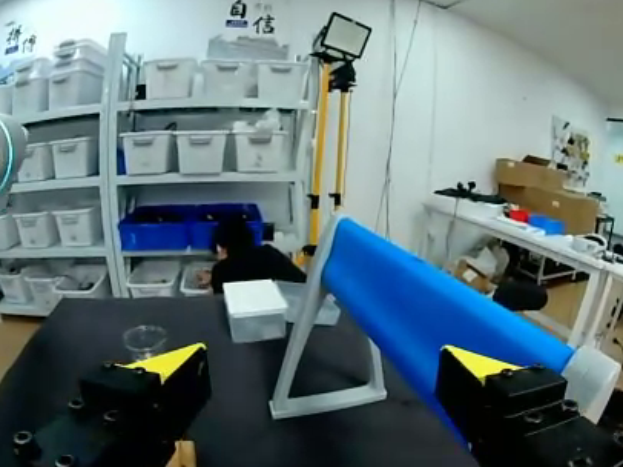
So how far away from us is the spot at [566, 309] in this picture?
6.9 feet

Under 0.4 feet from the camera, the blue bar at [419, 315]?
No

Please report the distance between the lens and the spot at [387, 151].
8.4 feet

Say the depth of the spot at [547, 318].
5.8 feet

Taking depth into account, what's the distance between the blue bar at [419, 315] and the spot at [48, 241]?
7.2 feet

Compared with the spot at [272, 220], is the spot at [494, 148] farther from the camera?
Yes

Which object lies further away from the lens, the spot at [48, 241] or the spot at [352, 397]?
The spot at [48, 241]

